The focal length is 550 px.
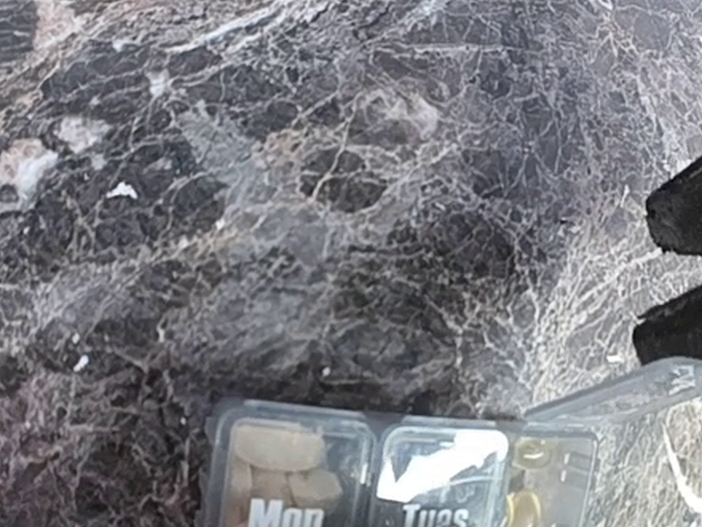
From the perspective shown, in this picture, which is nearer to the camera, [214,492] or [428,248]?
[214,492]

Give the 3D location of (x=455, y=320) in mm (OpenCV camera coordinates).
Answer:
(25, 13, 128)

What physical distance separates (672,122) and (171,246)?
17.5 cm

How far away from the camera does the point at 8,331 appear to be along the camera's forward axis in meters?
0.092

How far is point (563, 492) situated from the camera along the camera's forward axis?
10.6 centimetres

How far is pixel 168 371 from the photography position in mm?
103

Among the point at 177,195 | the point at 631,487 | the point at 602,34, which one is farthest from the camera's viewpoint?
the point at 602,34

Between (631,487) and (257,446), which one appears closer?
(257,446)

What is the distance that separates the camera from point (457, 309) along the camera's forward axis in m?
0.128

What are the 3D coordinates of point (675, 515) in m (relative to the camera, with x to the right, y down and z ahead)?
(0.112, 0.084, 0.151)

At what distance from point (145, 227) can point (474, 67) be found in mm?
95

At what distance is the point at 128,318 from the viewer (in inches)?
3.98

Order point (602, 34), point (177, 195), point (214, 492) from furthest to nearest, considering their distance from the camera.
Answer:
point (602, 34), point (177, 195), point (214, 492)

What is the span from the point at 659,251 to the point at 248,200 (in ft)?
0.429

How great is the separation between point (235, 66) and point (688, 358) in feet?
0.366

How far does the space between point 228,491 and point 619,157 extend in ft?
0.484

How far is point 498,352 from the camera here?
0.131 metres

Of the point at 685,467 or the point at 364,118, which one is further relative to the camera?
the point at 685,467

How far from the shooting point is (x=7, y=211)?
9.5 cm

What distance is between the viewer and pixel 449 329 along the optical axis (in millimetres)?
127

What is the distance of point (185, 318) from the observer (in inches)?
4.15

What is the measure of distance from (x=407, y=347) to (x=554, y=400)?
45 millimetres

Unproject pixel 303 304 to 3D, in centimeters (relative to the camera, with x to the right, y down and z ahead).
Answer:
(-1.0, 0.9, 11.5)
